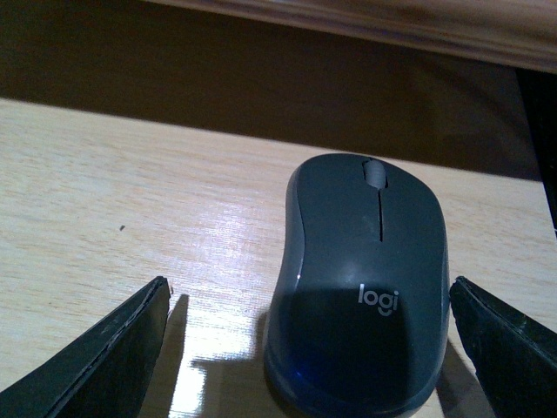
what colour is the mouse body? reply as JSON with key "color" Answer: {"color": "black"}
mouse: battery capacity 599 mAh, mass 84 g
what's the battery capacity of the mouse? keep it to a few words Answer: 599 mAh
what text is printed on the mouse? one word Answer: logi
Quick one: depth of the pale pull-out shelf @ [130, 200] in centimetres? Digits only. Answer: 14
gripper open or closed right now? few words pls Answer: it's open
Is it more than 5 cm from the camera to the mouse @ [357, 287]? Reply YES or NO. Answer: YES.
